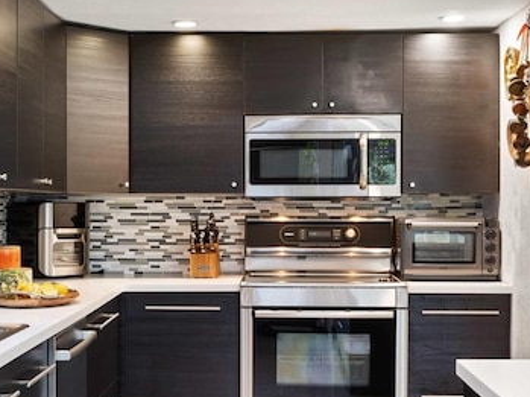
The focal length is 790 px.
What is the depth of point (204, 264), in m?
4.086
